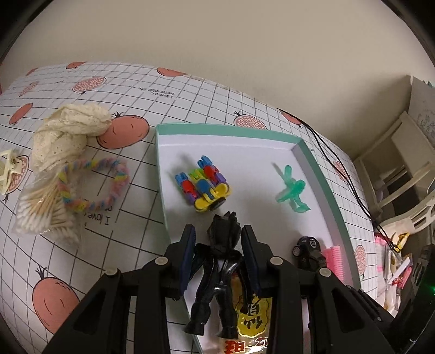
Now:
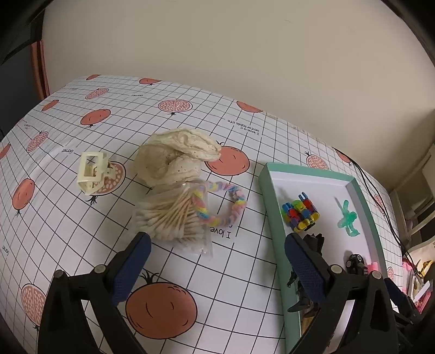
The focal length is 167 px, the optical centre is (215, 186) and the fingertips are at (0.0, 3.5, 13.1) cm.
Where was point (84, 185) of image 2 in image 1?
[0, 185]
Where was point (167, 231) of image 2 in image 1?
[37, 221]
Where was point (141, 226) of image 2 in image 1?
[19, 219]
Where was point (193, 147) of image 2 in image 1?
[71, 124]
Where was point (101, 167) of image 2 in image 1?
[8, 164]
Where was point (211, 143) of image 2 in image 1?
[90, 115]
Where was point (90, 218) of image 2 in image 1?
[4, 217]
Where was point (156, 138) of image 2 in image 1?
[45, 122]
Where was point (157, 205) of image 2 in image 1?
[32, 194]
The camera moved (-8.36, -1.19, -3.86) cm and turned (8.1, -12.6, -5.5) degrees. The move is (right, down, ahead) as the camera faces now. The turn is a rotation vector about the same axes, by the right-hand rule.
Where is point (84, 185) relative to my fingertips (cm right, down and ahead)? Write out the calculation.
In image 1: (0, 185)
Lens distortion: too large to triangulate
Estimated depth ~ 14.9 cm
Right of the camera ~ -15.4 cm
Down from the camera ~ -0.1 cm
Offset = (right, down, depth) - fingertips = (-15.4, -0.1, 14.9) - (0.0, 3.5, 13.1) = (-15.4, -3.6, 1.8) cm
Would closing now pinch that exact spot? no
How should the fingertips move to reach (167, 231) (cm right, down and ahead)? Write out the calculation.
In image 1: (37, 221)
Lens distortion: too large to triangulate
Estimated depth ~ 12.9 cm
Right of the camera ~ -4.0 cm
Down from the camera ~ 3.7 cm
Offset = (right, down, depth) - fingertips = (-4.0, 3.7, 12.9) - (0.0, 3.5, 13.1) = (-4.0, 0.2, -0.2) cm
Would closing now pinch that exact spot? maybe
